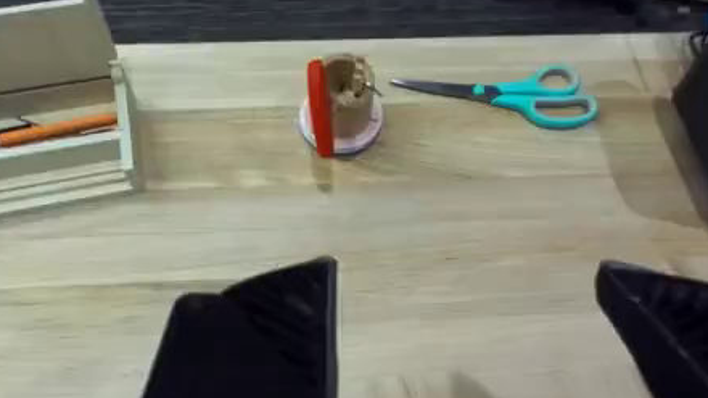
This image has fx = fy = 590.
What's the camera depth reading for the point at (467, 91)? A rough figure will do. Reply in plain English.
Answer:
The depth is 606 mm.
How far is the point at (657, 236) from where the picture was taken? A rough figure will do. Reply in plain English.
Answer:
I'd estimate 547 mm.
Let me check the distance from the point at (251, 149) to the point at (253, 147). A rough figure will do. Reply in plain English.
Answer:
They're about 2 mm apart.
How far off is the point at (565, 134) from whoever took this picture? A rough figure will do. Reply in plain English.
Answer:
Somewhere near 595 mm.
The point at (440, 2) and the point at (253, 147): which one is nearer to the camera? Reply in plain English.
Answer:
The point at (253, 147), I think.
How far is the point at (251, 149) from where the picture was taken? A rough figure will do. Reply in plain English.
Answer:
Roughly 567 mm.
Depth of the point at (425, 116) from the viewer? A rough figure will do. Reply in plain English.
Answer:
Looks like 597 mm.
